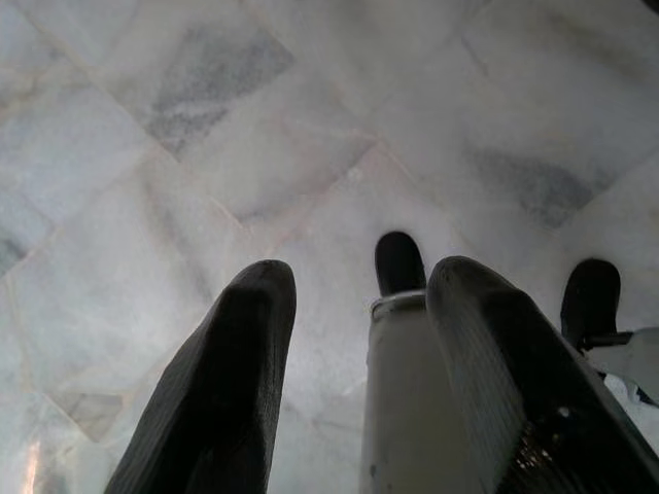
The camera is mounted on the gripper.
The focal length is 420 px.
How far is the spot at (208, 242) from where the picture was taken?
Options: 27.1 inches | 40.1 inches

27.1 inches

What is the true 3D distance from the pale tiled floor located at (206, 153) to the spot at (334, 126)?
Options: 16.9 inches | 8.4 inches | 34.1 inches

8.4 inches

What's the depth to the pale tiled floor located at (206, 153)?
Options: 72.4 inches | 119.0 inches | 26.7 inches | 44.0 inches

26.7 inches

depth of the spot at (130, 355)
Options: 15.1 inches | 28.3 inches

28.3 inches

the depth at the spot at (272, 18)?
Options: 45.8 inches | 14.5 inches | 8.1 inches | 25.7 inches

25.7 inches

I'd like the distance from the camera to the spot at (368, 174).
Options: 12.6 inches | 3.1 inches | 6.2 inches | 25.6 inches

25.6 inches

What is the direct line distance between the spot at (194, 108) and the spot at (130, 355)?
Options: 17.1 inches | 25.6 inches | 38.4 inches

17.1 inches

Estimate how far from the lens the spot at (322, 198) is.
Options: 37.9 inches | 17.9 inches | 12.3 inches | 26.0 inches

26.0 inches

